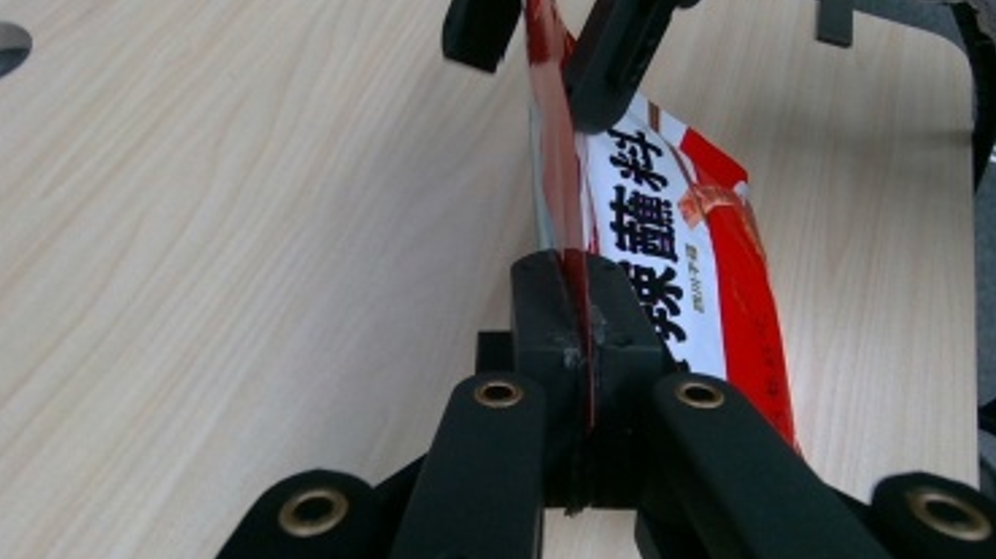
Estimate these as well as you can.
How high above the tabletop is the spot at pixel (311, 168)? 0.0in
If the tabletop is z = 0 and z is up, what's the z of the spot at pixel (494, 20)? 3.5in
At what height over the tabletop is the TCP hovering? 5.2in
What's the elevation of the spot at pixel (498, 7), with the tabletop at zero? 3.6in
